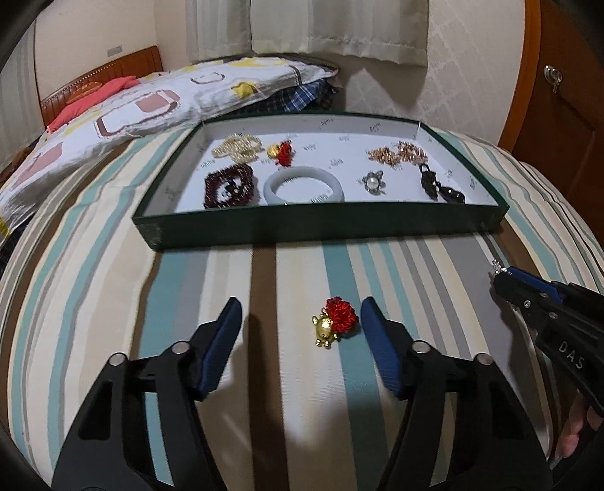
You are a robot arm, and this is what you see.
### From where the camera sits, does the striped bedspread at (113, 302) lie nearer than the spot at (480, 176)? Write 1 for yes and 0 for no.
1

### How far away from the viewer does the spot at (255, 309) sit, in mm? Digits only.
133

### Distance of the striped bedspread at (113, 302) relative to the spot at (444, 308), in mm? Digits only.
237

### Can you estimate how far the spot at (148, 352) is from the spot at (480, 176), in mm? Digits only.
336

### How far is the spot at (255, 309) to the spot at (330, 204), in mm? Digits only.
78

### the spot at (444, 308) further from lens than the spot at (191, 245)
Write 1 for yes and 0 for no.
0

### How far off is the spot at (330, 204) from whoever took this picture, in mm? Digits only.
142

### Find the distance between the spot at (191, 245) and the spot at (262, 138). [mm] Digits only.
197

